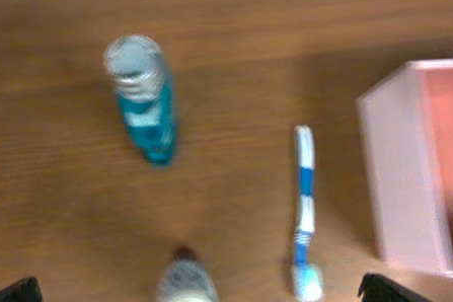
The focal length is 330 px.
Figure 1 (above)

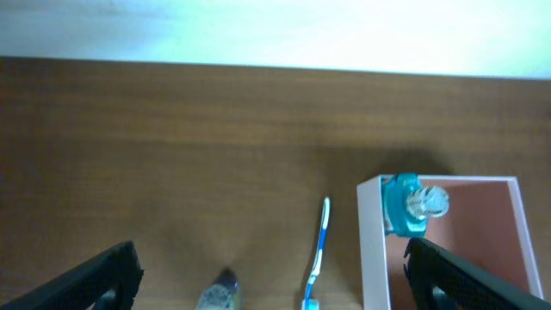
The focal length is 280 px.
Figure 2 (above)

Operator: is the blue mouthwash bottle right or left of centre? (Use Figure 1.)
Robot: left
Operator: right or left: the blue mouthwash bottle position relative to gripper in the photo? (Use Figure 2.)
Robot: right
